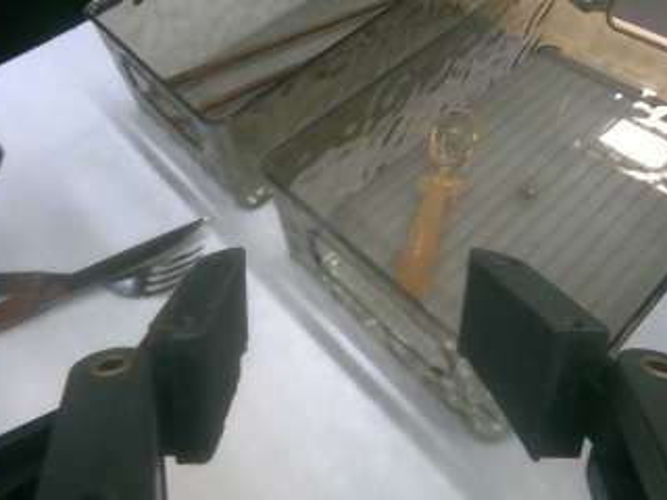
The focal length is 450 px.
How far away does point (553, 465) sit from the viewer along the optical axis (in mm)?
203

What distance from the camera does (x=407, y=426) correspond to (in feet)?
0.706

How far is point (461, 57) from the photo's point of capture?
0.898ft

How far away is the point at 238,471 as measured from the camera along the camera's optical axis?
208 mm

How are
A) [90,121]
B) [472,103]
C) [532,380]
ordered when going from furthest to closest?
[90,121] > [472,103] > [532,380]

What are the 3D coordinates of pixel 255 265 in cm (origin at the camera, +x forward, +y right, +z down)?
(26.5, -4.6, 0.9)

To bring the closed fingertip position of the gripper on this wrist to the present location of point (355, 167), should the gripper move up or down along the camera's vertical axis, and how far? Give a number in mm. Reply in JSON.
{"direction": "up", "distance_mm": 57}

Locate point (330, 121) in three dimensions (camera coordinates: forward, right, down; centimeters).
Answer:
(22.0, -0.2, -6.2)

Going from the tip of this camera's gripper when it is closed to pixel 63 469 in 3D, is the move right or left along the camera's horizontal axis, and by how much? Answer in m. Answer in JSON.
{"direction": "left", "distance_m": 0.033}

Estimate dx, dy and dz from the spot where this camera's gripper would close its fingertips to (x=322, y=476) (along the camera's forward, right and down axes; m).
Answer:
(0.093, -0.009, 0.095)

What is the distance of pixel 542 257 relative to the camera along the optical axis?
254mm

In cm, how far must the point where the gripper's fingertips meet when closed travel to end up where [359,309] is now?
11.4

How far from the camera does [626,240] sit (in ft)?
0.843

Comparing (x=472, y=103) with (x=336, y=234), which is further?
(x=472, y=103)

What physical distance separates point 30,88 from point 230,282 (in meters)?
0.388

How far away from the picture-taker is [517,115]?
30.9 cm

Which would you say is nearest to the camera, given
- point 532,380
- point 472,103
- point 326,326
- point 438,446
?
point 532,380

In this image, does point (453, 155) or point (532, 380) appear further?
point (453, 155)

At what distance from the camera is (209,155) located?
0.262m

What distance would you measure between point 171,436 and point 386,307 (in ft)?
0.438

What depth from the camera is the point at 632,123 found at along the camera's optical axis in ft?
0.984

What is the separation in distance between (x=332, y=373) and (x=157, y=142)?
21.1 cm

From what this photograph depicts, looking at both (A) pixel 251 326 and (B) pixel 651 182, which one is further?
(B) pixel 651 182

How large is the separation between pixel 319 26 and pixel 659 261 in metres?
0.290

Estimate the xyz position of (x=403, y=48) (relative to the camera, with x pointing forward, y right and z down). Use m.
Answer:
(0.284, 0.043, -0.125)

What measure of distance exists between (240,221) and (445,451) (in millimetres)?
171

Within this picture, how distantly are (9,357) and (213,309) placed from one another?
0.240 m
